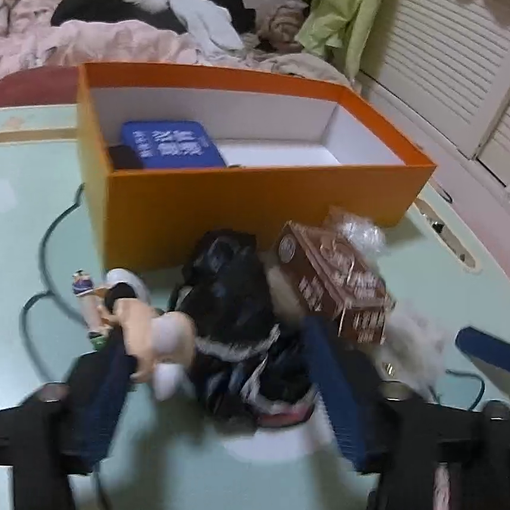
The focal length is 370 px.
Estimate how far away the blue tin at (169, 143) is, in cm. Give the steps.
True size: about 6.5 cm
Opposite edges: (121, 145), (215, 143)
Size in pixels = sqrt((215 - 121)^2 + (145 - 143)^2) = 94 px
Depth = focal length * true size / size in pixels = 370 * 6.5 / 94 = 25.6 cm
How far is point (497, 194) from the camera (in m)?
0.680
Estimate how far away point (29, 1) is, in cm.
89.7
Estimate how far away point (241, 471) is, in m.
0.127
